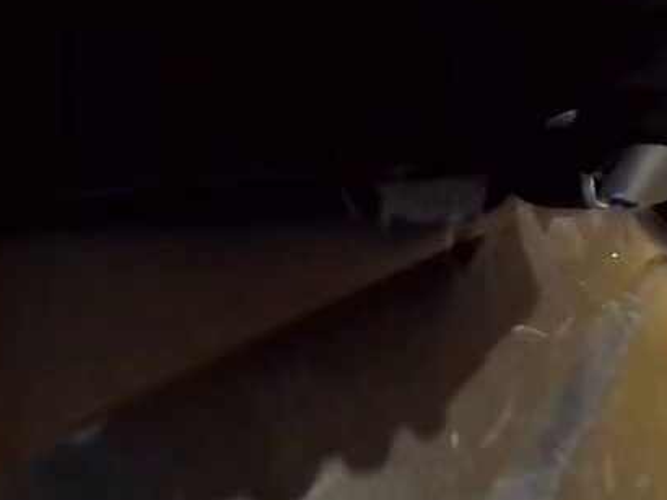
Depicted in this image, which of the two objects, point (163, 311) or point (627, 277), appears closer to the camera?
point (163, 311)

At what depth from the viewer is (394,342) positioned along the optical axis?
4.20 inches

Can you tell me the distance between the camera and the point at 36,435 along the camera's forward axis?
0.069 metres

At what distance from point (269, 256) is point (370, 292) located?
2.4cm

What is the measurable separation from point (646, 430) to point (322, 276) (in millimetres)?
92

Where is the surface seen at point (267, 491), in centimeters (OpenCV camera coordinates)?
(-1.0, 3.7, 8.0)

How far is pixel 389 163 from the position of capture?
0.366 ft

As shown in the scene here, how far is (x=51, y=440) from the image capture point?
70mm

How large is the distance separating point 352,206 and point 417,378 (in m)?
0.041

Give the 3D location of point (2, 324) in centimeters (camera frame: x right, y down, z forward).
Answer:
(-4.9, 1.1, 7.5)

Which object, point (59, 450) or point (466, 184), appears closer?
point (59, 450)

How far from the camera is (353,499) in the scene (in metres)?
0.086

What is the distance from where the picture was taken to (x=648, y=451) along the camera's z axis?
124 millimetres

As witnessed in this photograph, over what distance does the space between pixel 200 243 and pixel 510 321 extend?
7.7 centimetres

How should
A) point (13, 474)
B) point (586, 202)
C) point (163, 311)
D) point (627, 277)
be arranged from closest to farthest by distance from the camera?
point (13, 474) < point (163, 311) < point (586, 202) < point (627, 277)

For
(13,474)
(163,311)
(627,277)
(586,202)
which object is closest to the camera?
(13,474)

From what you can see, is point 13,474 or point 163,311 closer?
point 13,474

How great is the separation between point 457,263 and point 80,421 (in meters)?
0.089

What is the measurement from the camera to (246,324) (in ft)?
0.303

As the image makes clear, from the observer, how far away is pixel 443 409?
0.104m

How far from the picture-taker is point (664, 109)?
3.31 inches

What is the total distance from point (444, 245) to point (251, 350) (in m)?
0.060

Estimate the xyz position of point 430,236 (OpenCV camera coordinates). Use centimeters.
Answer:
(2.4, -0.3, 12.6)
